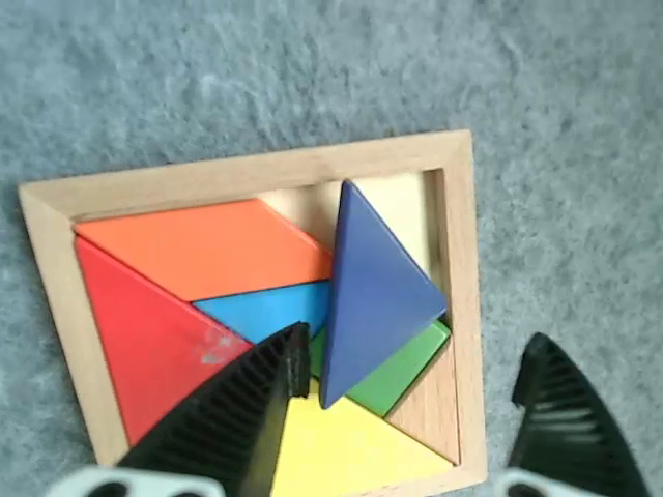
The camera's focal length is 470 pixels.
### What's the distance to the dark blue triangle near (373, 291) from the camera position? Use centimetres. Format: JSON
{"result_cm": 13.0}

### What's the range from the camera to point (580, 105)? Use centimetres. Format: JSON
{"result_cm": 14.8}

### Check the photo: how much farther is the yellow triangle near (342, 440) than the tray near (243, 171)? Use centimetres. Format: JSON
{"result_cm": 2.4}

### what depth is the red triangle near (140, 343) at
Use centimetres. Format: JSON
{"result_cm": 12.9}

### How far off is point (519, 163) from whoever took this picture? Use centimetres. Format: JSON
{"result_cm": 14.8}

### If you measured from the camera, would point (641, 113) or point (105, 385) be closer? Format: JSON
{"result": "point (105, 385)"}

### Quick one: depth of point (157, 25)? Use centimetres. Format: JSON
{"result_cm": 11.9}

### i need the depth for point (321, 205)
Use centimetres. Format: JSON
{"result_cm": 13.6}

